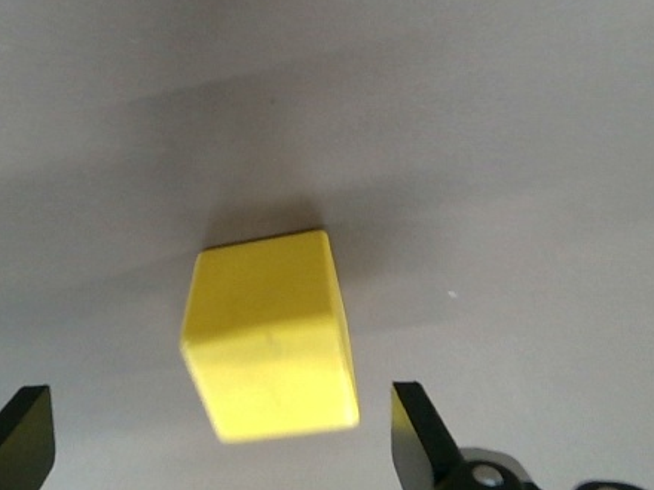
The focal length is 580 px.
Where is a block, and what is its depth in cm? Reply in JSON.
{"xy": [271, 336], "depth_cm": 17.7}
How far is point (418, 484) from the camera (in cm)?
12.3
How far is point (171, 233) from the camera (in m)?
0.217
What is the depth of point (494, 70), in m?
0.181
